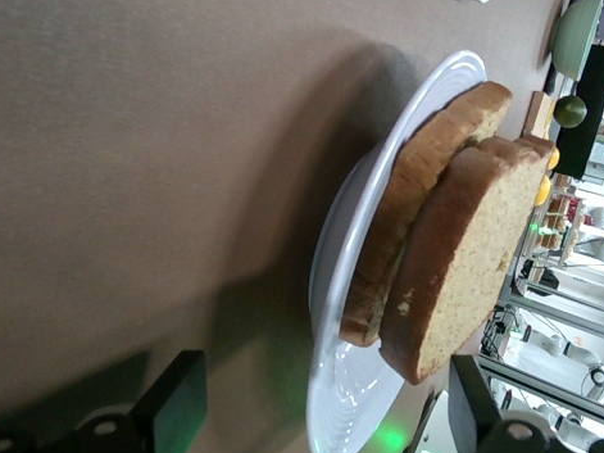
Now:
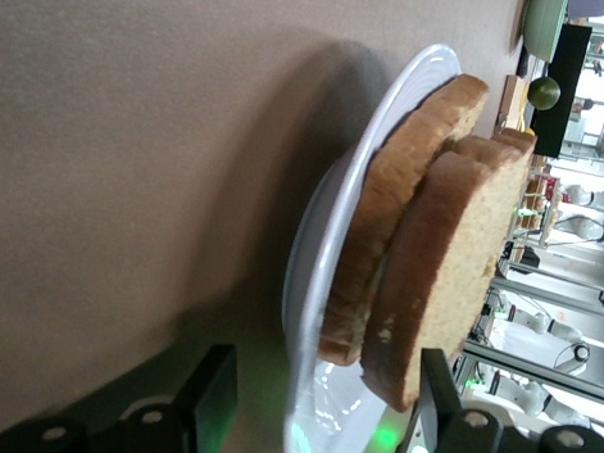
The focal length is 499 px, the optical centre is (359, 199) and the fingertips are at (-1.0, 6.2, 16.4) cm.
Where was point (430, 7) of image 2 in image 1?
[461, 18]
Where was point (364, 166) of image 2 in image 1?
[393, 154]
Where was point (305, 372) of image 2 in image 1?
[328, 347]
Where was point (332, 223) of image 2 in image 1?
[361, 207]
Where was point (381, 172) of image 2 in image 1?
[408, 160]
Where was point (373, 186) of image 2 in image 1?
[401, 173]
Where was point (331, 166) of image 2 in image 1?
[363, 155]
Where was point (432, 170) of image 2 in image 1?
[455, 161]
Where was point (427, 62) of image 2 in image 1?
[455, 66]
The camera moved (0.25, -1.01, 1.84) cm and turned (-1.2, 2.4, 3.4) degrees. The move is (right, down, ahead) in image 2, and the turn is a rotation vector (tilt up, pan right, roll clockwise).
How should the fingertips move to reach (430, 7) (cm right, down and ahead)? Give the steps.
In image 1: (461, 18)
Lens distortion: small
Without the rotation = (461, 18) rotated by (1.2, -2.4, -3.4) degrees = (429, 2)
Shift in y = 2 - 7 = -5 px, too small to triangulate
Depth by eye ≈ 30.4 cm
Right of the camera = (x - centre x) * depth / focal length = (430 - 359) * 30.4 / 499 = 4.3 cm
Down from the camera = (y - centre y) * depth / focal length = (7 - 199) * 30.4 / 499 = -11.7 cm
Offset = (right, down, depth) - fingertips = (4.3, -11.7, 30.4) - (-1.0, 6.2, 16.4) = (5.3, -17.9, 14.0) cm
Is that point where the fingertips would close? no
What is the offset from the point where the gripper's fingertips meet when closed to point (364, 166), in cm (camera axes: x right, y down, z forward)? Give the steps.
In image 1: (393, 154)
Lens distortion: small
Without the rotation = (393, 154) rotated by (1.2, -2.4, -3.4) degrees = (369, 142)
Shift in y = 142 - 166 = -24 px
Pixels from centre = 142 - 199 = -57 px
Depth = (focal length * move down - pixels from centre * move ahead) / shift = (499 * (-1.01) - (-57) * 1.84) / (-24) = (-503.99 - (-104.88)) / (-24) = -399.11 / (-24) = 16.6 cm
Right of the camera = (x - centre x) * depth / focal length = (364 - 359) * 16.6 / 499 = 0.2 cm
Down from the camera = (y - centre y) * depth / focal length = (166 - 199) * 16.6 / 499 = -1.1 cm
Offset = (right, down, depth) - fingertips = (0.2, -1.1, 16.6) - (-1.0, 6.2, 16.4) = (1.2, -7.3, 0.2) cm
Is that point where the fingertips would close? no
